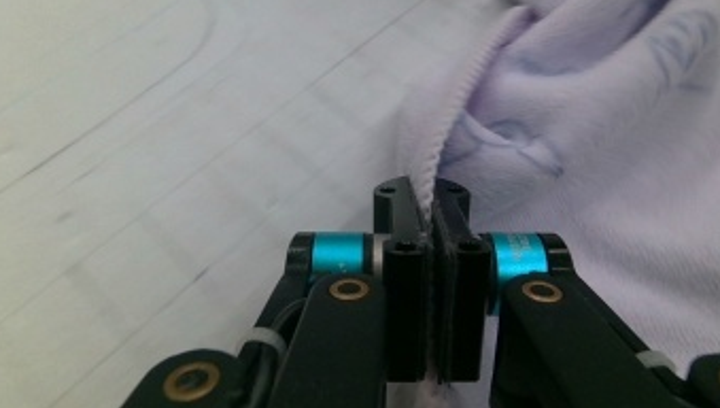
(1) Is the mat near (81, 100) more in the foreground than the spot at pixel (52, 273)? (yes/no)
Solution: no
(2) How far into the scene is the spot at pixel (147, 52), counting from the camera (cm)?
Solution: ~14 cm
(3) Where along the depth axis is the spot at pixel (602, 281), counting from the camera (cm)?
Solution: ~9 cm
